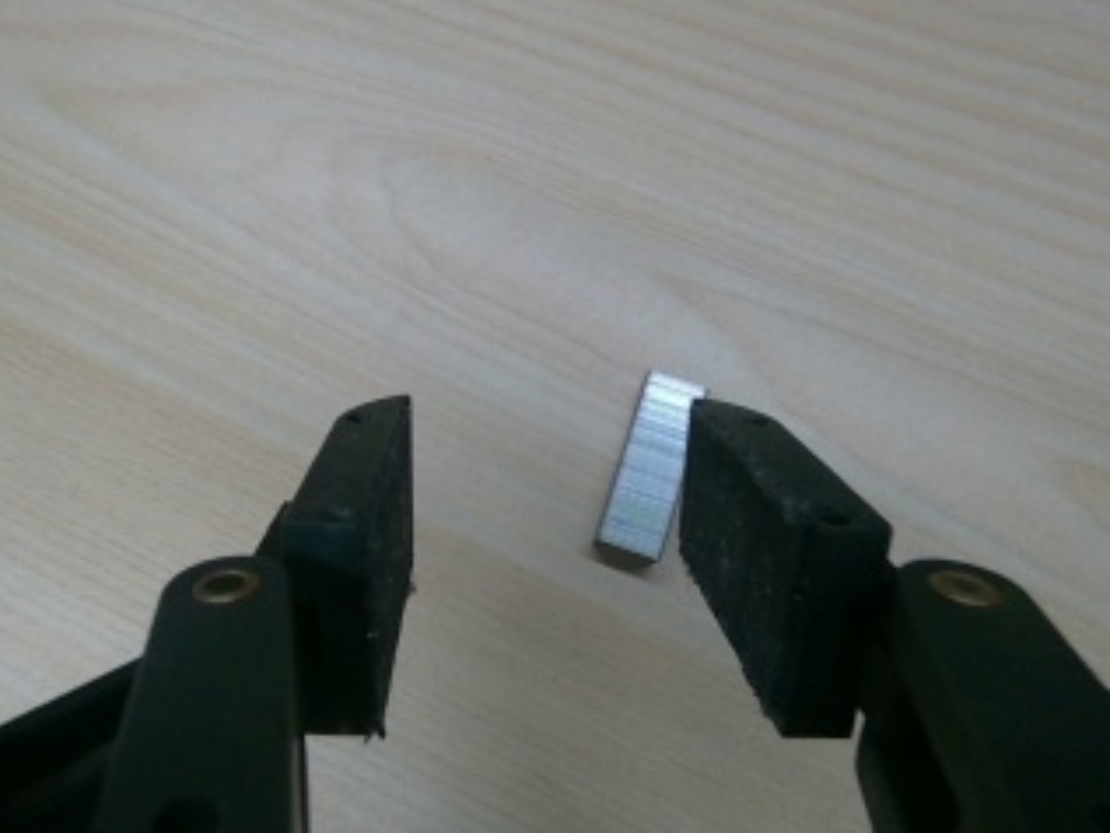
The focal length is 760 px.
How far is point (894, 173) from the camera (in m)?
0.171
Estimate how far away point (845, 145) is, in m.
0.173
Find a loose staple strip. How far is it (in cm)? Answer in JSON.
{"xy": [646, 467], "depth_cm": 14.8}
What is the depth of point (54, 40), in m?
0.191
